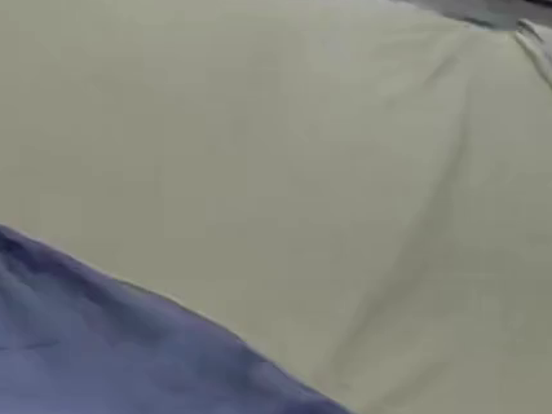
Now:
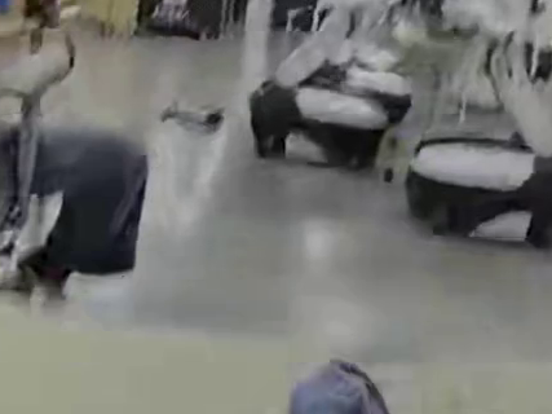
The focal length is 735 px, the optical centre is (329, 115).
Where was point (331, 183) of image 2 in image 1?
out of view
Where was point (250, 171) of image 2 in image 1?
out of view
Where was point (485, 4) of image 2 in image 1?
out of view
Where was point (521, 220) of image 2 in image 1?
out of view
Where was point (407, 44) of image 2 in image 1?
out of view
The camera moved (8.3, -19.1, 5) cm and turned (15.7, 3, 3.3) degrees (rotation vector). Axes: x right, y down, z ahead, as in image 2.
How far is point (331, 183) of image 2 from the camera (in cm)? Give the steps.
Match in image 1: out of view, so can't triangulate
Estimated depth: about 347.6 cm
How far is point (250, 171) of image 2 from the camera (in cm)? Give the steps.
Match in image 1: out of view, so can't triangulate
Estimated depth: about 345.9 cm
